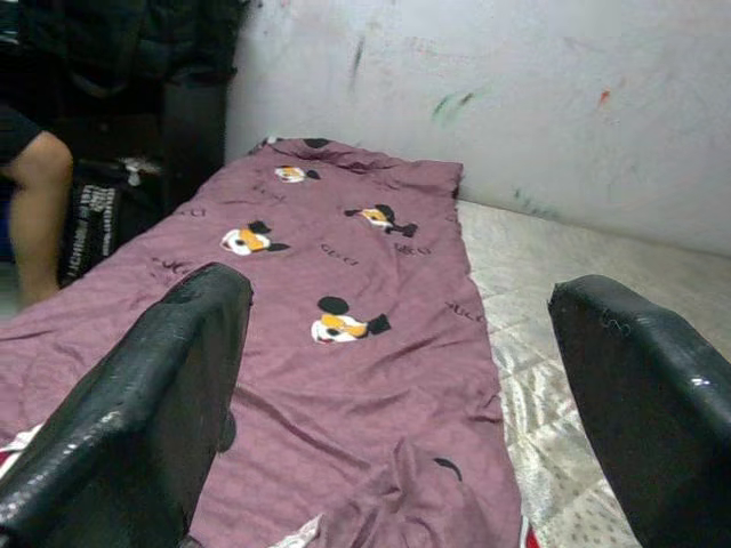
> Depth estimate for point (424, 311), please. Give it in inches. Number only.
32.3
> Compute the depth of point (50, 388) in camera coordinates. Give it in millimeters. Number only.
542
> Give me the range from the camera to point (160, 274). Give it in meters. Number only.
0.793
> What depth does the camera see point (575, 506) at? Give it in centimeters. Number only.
54.7
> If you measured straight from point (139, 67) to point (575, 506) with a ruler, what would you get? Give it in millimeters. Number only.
1163
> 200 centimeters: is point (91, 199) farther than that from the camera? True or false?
false
